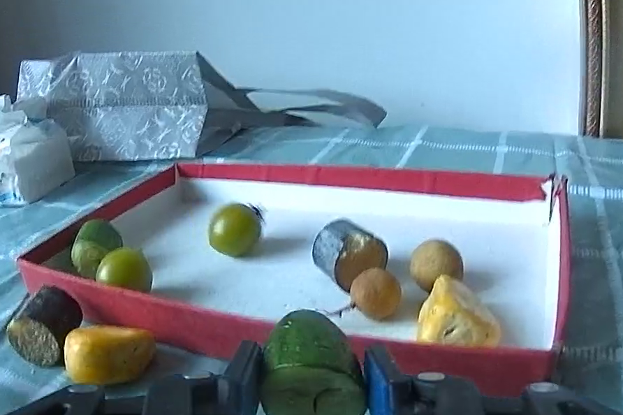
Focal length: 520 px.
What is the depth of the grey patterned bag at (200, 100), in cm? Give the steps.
Real size ≈ 10.6 cm
Edge pixels: (200, 54), (201, 154)
Size in pixels = √((201 - 200)² + (154 - 54)²) = 100 px
Distance from the camera = focal length × real size / size in pixels = 520 × 10.6 / 100 = 55.1 cm
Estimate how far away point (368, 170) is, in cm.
38.7
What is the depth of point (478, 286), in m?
0.28
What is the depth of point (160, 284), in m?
0.33
